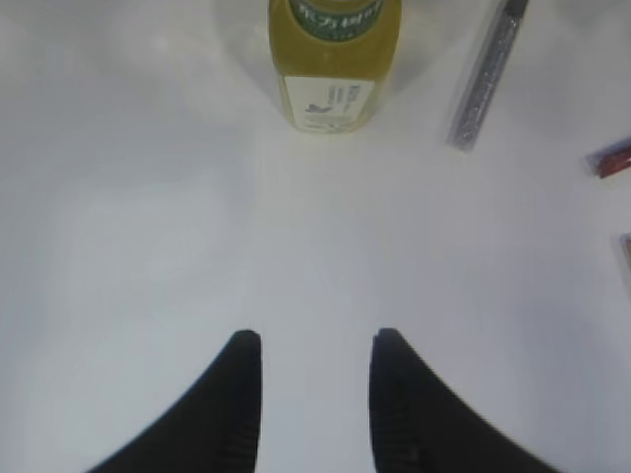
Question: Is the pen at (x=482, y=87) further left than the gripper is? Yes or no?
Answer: no

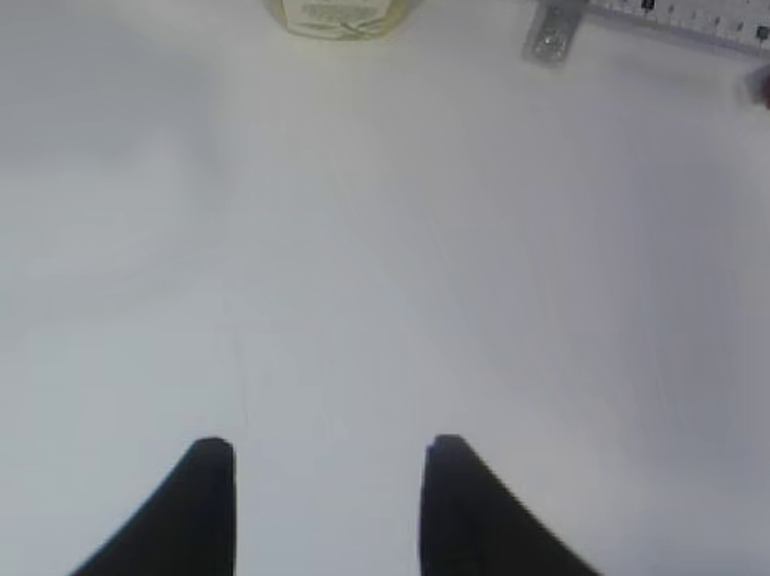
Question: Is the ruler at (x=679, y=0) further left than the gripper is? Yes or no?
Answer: no

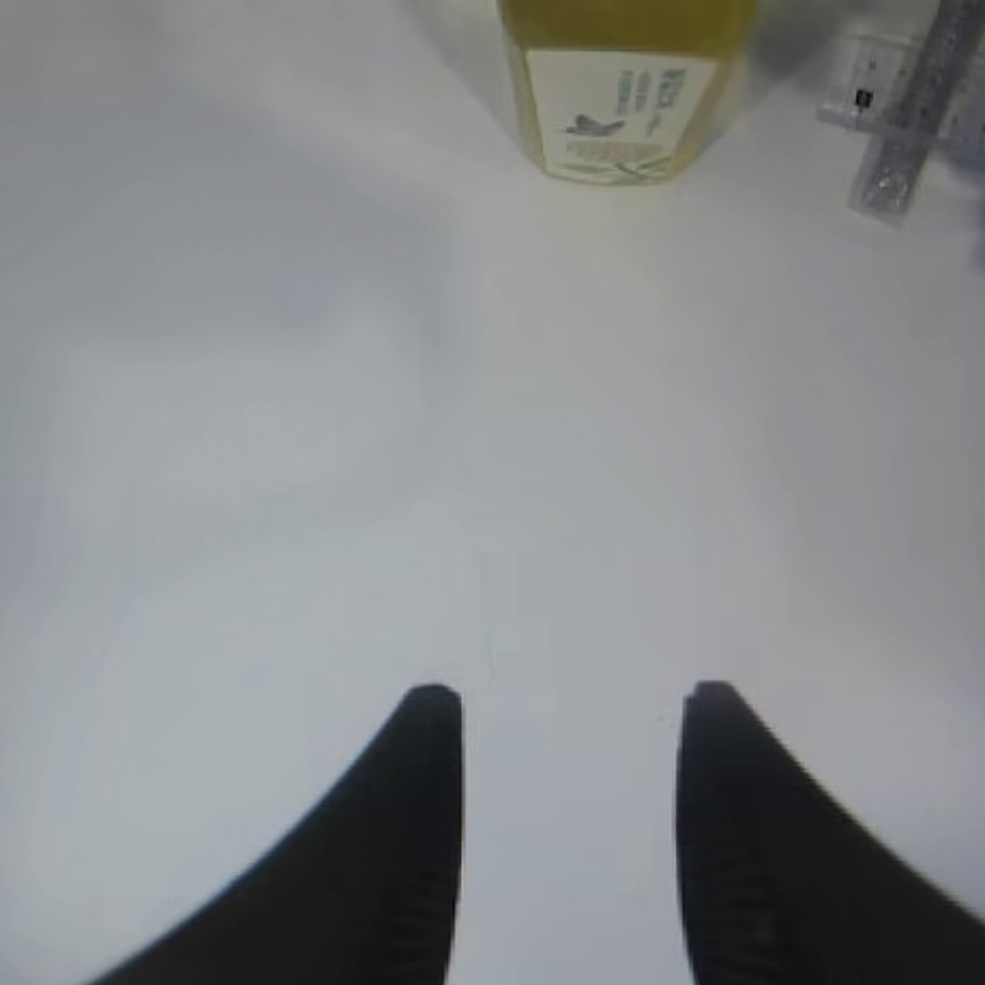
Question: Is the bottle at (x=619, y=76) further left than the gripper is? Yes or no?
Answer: no

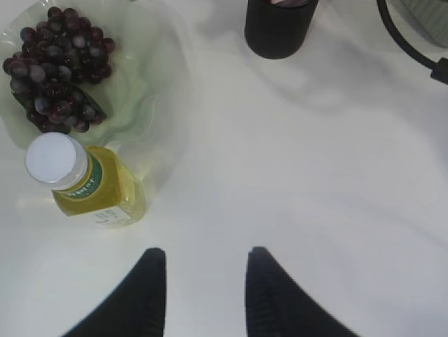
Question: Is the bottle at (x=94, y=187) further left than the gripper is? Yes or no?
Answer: yes

